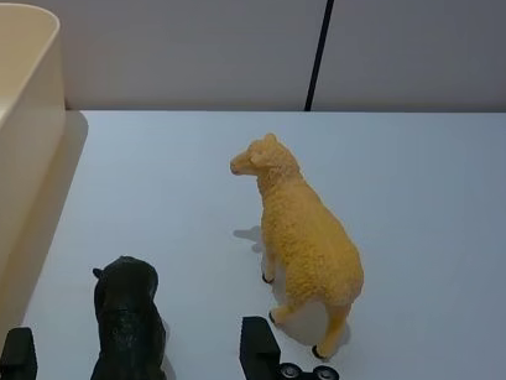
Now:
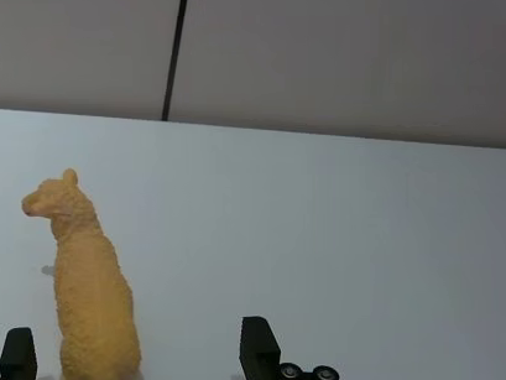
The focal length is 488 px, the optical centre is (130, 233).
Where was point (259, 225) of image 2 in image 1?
[423, 192]
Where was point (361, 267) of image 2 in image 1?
out of view
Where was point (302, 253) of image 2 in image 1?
[474, 213]
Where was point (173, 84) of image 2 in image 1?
[317, 77]
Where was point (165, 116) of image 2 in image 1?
[308, 107]
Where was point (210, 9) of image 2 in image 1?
[355, 2]
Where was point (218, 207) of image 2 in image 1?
[378, 179]
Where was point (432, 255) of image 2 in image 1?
out of view
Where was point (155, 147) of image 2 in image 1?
[306, 133]
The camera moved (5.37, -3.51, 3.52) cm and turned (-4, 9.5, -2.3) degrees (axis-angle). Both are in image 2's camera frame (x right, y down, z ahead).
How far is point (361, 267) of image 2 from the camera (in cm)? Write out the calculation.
Match in image 1: out of view, so can't triangulate
Depth by eye ≈ 25.6 cm
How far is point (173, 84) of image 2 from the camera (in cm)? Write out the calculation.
Match in image 1: (317, 77)
Lens distortion: small
Without the rotation = (317, 77) rotated by (4, -9.5, 2.3) degrees = (239, 53)
Shift in x = 239 − 173 = 66 px
Pixels from centre = 239 − 130 = 109 px
Depth = (focal length × move right − pixels from centre × move ahead) / shift = (488 × 5.37 − 109 × 3.52) / 66 = (2620.56 − 383.68) / 66 = 2236.88 / 66 = 33.9 cm
